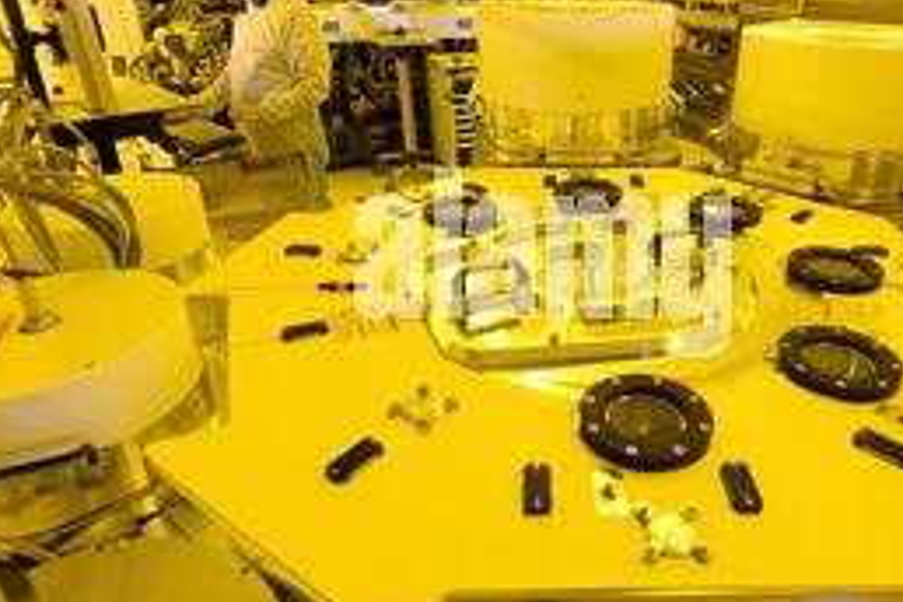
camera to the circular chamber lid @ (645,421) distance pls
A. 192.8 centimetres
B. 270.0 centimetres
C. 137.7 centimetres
C
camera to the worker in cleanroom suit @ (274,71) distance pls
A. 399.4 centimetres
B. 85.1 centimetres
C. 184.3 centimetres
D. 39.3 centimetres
A
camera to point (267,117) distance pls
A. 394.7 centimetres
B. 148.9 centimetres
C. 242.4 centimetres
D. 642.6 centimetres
A
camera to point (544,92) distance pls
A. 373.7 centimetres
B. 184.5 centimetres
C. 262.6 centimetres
C
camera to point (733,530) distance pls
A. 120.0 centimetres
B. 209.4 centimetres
A
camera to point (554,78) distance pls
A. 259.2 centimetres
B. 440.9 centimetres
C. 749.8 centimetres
A
